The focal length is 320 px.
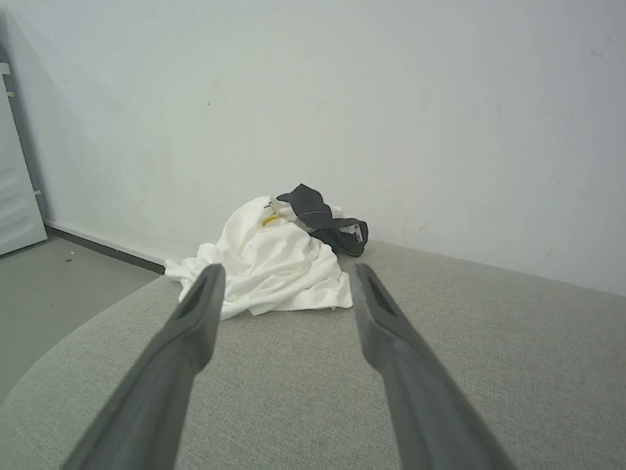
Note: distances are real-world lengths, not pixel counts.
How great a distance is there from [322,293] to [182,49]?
723 mm

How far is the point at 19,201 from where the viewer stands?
1178 millimetres

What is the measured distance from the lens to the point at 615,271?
56.7 centimetres

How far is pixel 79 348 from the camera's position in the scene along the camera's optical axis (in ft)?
1.069

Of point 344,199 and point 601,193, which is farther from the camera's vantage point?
point 344,199

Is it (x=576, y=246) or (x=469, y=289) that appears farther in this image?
(x=576, y=246)

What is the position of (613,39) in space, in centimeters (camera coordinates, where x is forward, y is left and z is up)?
(44.2, -43.1, 27.9)

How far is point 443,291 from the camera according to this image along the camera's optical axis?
40.7 centimetres

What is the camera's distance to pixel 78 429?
248mm

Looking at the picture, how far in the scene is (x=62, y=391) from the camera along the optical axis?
0.921 ft

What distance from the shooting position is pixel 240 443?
0.778ft

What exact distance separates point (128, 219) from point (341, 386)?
1.103 metres

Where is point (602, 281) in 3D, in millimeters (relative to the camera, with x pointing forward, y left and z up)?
(581, -520, -84)

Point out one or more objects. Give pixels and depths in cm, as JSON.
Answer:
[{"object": "garment", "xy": [267, 260], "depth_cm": 36.9}]

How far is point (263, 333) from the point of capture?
1.086ft

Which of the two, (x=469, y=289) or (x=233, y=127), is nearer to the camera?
(x=469, y=289)

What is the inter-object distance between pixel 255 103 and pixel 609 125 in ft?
2.121

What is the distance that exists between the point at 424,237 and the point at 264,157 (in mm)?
412
